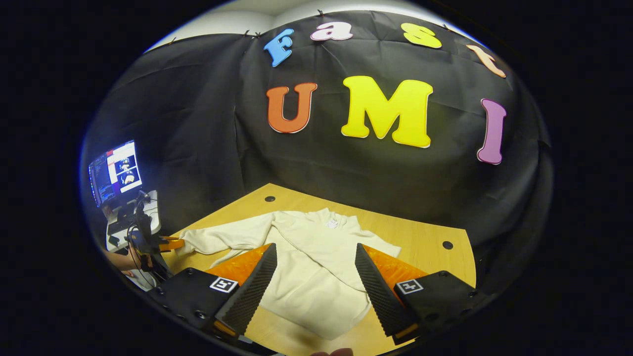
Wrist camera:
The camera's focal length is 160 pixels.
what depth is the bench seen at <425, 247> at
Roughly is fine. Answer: ~44 centimetres
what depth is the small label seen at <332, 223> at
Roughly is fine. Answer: ~59 centimetres
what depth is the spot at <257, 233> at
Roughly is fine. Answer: ~51 centimetres
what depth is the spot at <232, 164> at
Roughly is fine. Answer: ~98 centimetres
